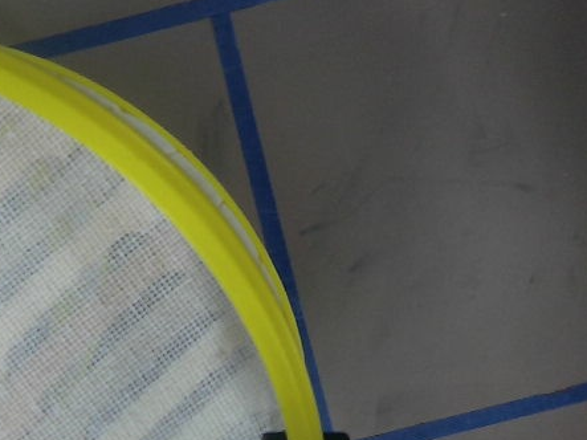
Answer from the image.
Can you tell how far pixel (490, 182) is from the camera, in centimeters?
31.8 cm
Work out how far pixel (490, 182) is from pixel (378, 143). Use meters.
0.061 m
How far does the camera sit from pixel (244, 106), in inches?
12.0 in
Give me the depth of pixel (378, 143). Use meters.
0.312 m
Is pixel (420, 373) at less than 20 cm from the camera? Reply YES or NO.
NO
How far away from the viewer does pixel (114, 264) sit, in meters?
0.165 m
